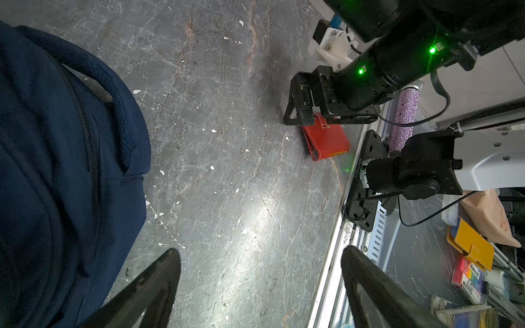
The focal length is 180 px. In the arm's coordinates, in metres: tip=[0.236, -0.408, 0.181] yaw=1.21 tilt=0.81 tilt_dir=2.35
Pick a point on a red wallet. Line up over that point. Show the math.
Red wallet: at (326, 139)
Where the gripper would land: (209, 230)
Gap right in the picture ≈ 0.200 m
Gap up in the picture ≈ 0.142 m
Picture right, in the arm's axes = (cos(yaw), sin(yaw)) = (cos(1.21), sin(1.21)) = (0.353, 0.936)
Picture up, in the arm's axes = (-sin(yaw), cos(yaw)) = (-0.936, 0.353)
Move = gap right × picture right + gap up × picture up = 0.200 × (0.353, 0.936) + 0.142 × (-0.936, 0.353) = (-0.062, 0.237) m
Target = tip + move = (0.236, -0.408) + (-0.062, 0.237) = (0.174, -0.171) m
Distance to move = √((-0.062)² + 0.237²) = 0.245 m
Lined up before the move (within 0.02 m)? 0.245 ≥ 0.02, so no
